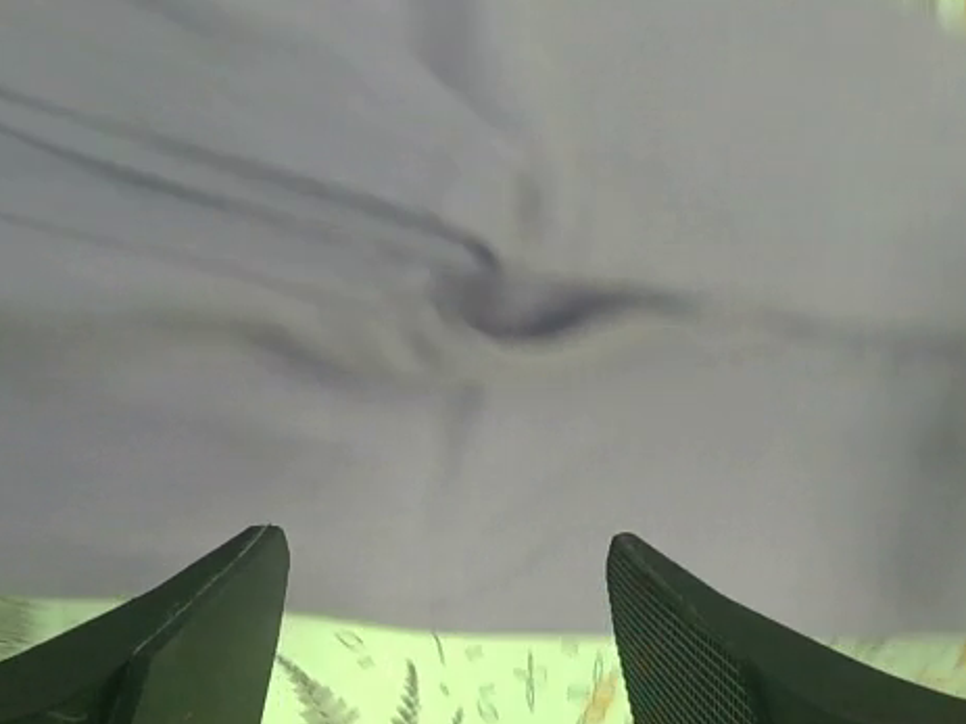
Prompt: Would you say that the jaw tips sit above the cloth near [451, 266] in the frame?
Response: no

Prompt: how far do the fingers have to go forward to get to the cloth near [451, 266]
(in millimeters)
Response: about 94 mm

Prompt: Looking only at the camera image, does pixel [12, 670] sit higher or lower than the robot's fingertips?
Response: lower

